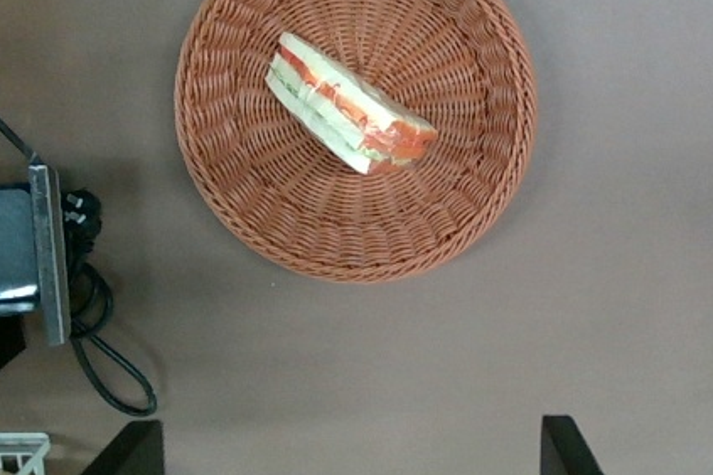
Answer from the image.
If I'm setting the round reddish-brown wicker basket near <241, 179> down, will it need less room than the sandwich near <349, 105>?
no
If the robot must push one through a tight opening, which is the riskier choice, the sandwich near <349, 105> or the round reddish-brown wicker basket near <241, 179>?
the round reddish-brown wicker basket
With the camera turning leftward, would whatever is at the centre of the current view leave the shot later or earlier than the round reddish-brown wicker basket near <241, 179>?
earlier
